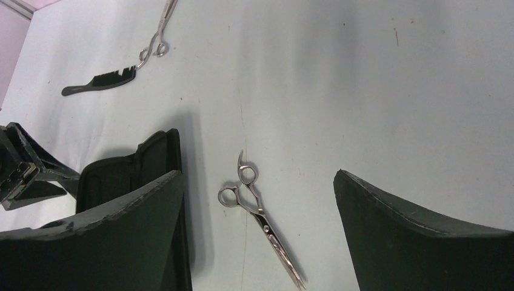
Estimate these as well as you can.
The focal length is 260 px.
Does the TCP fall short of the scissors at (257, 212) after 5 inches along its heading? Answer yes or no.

No.

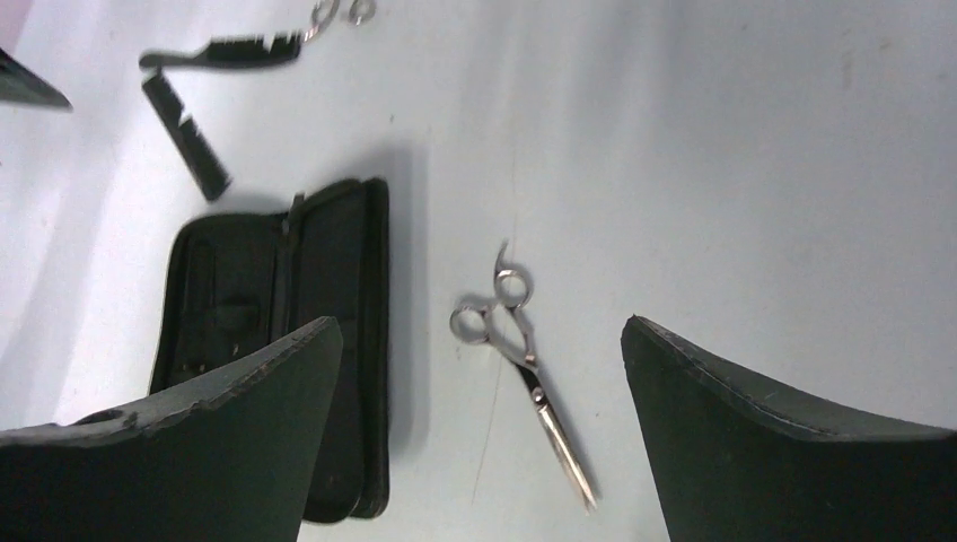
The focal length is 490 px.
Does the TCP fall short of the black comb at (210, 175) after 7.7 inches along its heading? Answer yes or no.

Yes.

